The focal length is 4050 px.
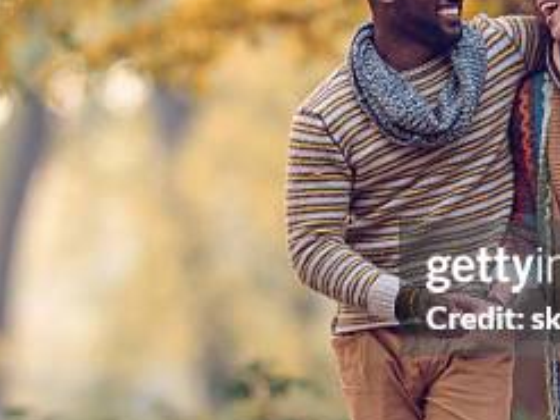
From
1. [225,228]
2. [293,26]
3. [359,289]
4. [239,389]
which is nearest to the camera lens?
[359,289]

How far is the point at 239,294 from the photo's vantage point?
52.6 metres

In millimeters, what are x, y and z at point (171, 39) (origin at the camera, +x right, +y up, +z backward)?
(-583, 911, -21705)

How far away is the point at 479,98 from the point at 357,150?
1.14 ft

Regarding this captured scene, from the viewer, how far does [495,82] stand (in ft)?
35.1

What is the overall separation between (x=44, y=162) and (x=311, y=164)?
43671 millimetres

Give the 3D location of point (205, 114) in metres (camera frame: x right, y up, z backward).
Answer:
(-0.95, 1.21, -51.30)

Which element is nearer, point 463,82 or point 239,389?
point 463,82

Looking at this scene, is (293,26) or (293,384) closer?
(293,384)

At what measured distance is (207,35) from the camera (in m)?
21.9

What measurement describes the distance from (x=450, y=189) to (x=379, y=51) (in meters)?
0.45

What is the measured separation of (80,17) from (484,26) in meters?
11.3

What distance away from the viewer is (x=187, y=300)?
5287 centimetres

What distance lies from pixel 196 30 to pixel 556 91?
11.2m

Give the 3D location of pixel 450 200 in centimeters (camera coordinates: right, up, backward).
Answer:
(44, 2, -1060)

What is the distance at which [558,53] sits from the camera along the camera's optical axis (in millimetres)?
10698

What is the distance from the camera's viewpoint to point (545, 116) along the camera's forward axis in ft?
34.8

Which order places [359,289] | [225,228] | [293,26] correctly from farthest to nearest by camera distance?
[225,228] → [293,26] → [359,289]

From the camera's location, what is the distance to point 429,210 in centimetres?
1058

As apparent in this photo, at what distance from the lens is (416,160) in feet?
34.6

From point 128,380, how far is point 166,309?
25.5 ft

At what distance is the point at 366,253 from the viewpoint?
1073 cm

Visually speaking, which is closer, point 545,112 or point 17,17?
point 545,112
